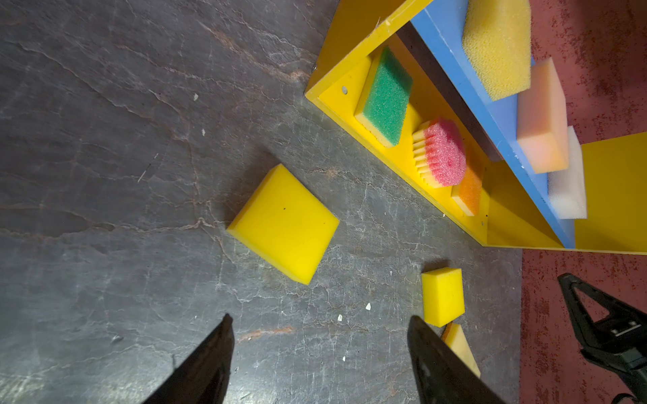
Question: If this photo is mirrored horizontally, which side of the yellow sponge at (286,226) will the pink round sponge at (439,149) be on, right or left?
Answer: left

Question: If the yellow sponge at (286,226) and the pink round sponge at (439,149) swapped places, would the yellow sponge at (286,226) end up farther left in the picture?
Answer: no

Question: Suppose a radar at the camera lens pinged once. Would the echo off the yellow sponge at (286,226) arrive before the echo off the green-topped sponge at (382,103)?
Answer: yes

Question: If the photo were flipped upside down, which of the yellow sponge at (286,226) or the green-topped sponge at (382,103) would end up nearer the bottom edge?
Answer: the green-topped sponge

